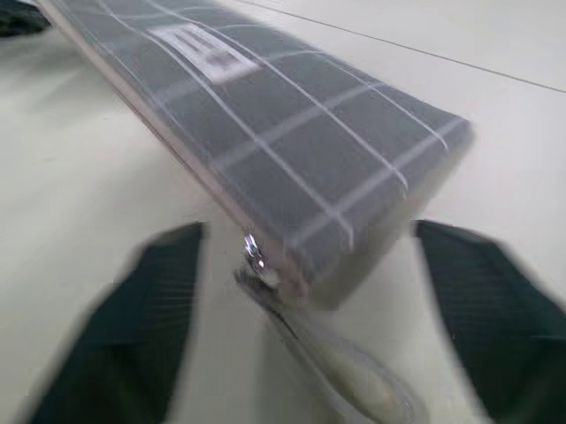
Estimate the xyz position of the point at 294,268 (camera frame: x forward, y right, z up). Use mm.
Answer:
(95, 5, -15)

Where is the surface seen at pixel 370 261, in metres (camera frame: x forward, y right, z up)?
(0.131, 0.035, -0.019)

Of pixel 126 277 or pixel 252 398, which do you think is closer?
pixel 126 277

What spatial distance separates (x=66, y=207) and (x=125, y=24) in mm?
97

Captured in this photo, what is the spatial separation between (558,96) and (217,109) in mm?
193

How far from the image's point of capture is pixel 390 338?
0.115 metres

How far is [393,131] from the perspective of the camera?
14.8 centimetres

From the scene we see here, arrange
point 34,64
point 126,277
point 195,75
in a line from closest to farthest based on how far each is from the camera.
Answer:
point 126,277
point 195,75
point 34,64

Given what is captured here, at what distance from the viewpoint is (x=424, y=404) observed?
4.02 inches

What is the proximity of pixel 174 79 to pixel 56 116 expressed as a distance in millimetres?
119

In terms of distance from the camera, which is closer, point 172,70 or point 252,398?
point 252,398

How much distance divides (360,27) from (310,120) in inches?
6.76

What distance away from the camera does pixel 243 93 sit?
0.145m

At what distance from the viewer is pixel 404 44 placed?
0.245m

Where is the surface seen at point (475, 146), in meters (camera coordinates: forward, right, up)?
(0.168, 0.096, 0.032)

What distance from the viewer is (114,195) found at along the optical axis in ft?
0.552

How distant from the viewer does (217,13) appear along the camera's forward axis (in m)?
0.209

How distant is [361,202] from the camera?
11.4 centimetres

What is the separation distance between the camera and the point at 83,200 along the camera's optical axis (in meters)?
0.169

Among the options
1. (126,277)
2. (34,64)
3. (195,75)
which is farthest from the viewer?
(34,64)

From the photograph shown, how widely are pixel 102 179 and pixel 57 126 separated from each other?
2.50 inches

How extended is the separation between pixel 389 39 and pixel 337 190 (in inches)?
7.52
